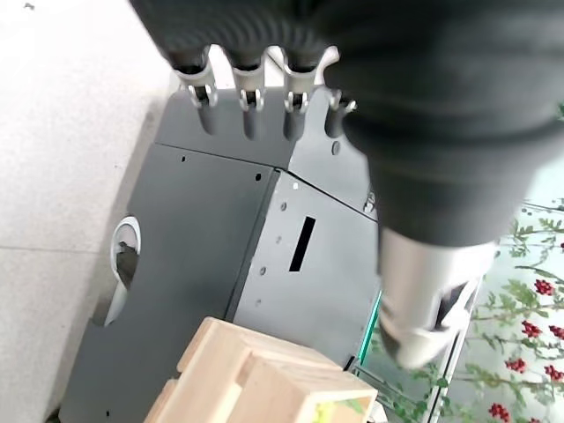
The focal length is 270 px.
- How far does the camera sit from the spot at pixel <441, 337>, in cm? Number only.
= 8.1
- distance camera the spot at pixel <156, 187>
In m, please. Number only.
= 0.498
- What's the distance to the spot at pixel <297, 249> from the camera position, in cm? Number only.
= 40.8
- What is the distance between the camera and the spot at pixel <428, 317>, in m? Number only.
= 0.076
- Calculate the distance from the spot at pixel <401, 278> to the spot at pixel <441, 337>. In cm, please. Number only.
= 2.5
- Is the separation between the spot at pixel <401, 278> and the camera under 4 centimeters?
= No.
